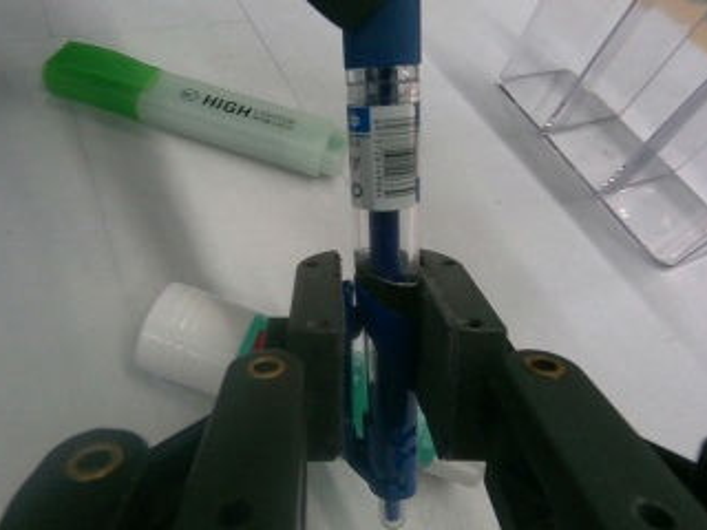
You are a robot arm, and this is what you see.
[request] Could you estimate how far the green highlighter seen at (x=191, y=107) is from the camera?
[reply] About 0.179 m
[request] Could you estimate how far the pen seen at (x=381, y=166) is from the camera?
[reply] About 0.084 m
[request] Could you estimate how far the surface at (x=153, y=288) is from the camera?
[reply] About 0.150 m
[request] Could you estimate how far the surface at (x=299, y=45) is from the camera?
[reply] About 0.238 m
